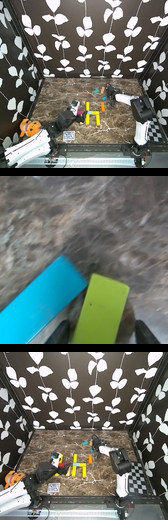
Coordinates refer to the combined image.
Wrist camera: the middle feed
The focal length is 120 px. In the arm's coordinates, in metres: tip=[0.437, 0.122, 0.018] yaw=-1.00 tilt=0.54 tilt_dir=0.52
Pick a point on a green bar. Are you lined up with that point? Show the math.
Green bar: pixel (102, 310)
Where the gripper would land: (102, 325)
Gap right in the image ≈ 0.000 m
Gap up in the image ≈ 0.015 m
Image right, in the arm's axes = (cos(yaw), sin(yaw)) = (cos(-1.00), sin(-1.00)) = (0.540, -0.841)
Image up, in the arm's axes = (-sin(yaw), cos(yaw)) = (0.841, 0.540)
Move = gap right · image right + gap up · image up = 0.000 · (0.540, -0.841) + 0.015 · (0.841, 0.540) = (0.013, 0.008) m
Target = tip + move = (0.437, 0.122) + (0.013, 0.008) = (0.450, 0.130) m
Length of the move = √(0.013² + 0.008²) = 0.015 m
Lined up (within 0.02 m)? 0.015 < 0.02, so yes
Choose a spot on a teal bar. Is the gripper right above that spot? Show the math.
Teal bar: pixel (31, 310)
Where the gripper would land: (102, 325)
Gap right in the image ≈ -0.052 m
Gap up in the image ≈ 0.015 m
Image right, in the arm's axes = (cos(yaw), sin(yaw)) = (cos(-1.00), sin(-1.00)) = (0.540, -0.841)
Image up, in the arm's axes = (-sin(yaw), cos(yaw)) = (0.841, 0.540)
Move = gap right · image right + gap up · image up = -0.052 · (0.540, -0.841) + 0.015 · (0.841, 0.540) = (-0.015, 0.052) m
Target = tip + move = (0.437, 0.122) + (-0.015, 0.052) = (0.422, 0.174) m
Length of the move = √((-0.015)² + 0.052²) = 0.054 m
Lined up (within 0.02 m)? 0.054 ≥ 0.02, so no
